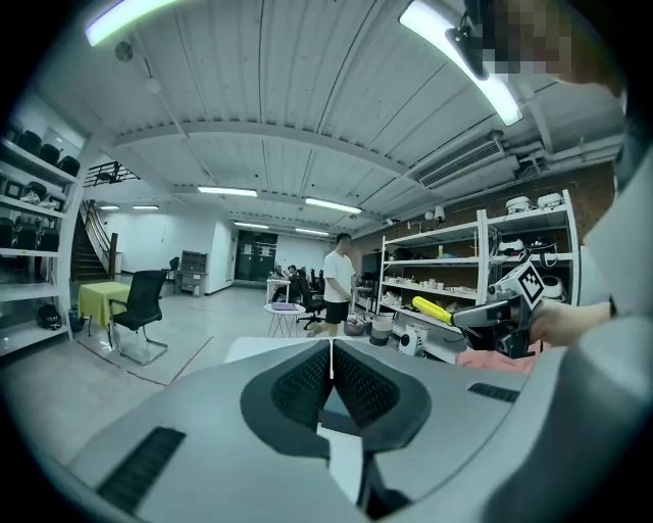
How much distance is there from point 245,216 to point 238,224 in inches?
15.90

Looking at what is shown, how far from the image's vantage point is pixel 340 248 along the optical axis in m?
2.059

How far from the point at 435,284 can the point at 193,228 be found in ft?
20.575

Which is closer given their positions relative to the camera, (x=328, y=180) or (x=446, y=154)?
(x=446, y=154)

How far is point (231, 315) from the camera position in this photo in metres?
2.946

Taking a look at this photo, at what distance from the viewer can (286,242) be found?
17.176ft

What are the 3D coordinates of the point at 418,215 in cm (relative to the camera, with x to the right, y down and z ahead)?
(214.5, -117.7, 333.0)

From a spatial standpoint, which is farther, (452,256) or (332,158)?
(332,158)

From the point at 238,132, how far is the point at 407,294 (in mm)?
4105

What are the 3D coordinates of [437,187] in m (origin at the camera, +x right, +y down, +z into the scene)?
(1.757, -1.252, 2.076)

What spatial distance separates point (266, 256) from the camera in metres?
5.452

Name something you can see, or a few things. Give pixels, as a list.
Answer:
- screwdriver [432, 307]

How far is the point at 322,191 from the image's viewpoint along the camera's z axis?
3339 millimetres

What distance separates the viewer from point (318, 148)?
1.748m

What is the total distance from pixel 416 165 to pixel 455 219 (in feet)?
4.027

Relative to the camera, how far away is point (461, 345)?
1.772 meters

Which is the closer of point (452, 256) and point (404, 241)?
point (452, 256)

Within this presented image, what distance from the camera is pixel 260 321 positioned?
9.606 feet
